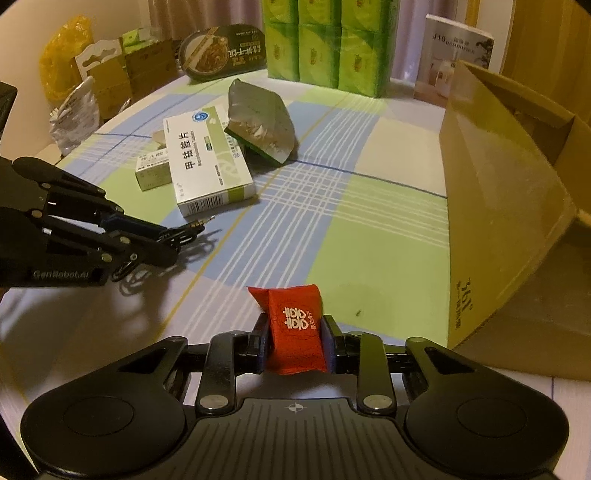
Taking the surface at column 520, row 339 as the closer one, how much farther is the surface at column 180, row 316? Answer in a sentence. It's 6.3 cm farther away.
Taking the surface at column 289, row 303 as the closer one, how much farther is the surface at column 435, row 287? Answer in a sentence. It's 5.4 cm farther away.
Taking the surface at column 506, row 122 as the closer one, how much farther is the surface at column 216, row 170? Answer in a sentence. It's 12.0 cm farther away.
